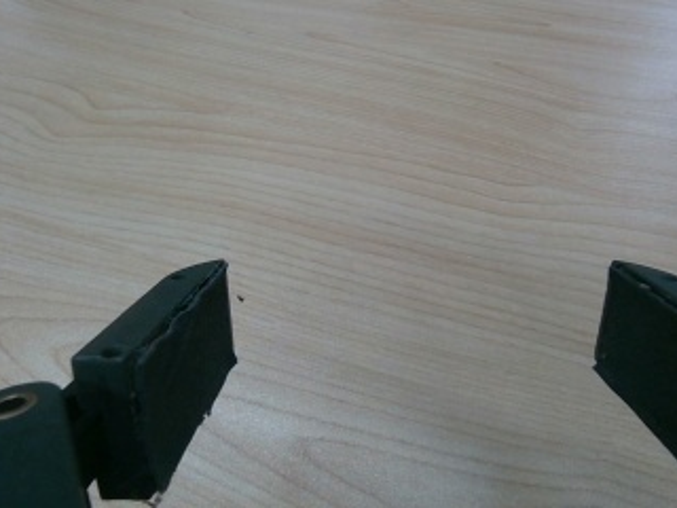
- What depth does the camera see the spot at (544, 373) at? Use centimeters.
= 13.9
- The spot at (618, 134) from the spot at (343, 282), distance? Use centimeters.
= 15.2
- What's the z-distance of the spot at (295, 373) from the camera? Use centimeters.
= 14.6
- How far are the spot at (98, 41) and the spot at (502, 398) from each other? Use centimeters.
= 30.4
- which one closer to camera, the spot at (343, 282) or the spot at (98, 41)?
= spot at (343, 282)
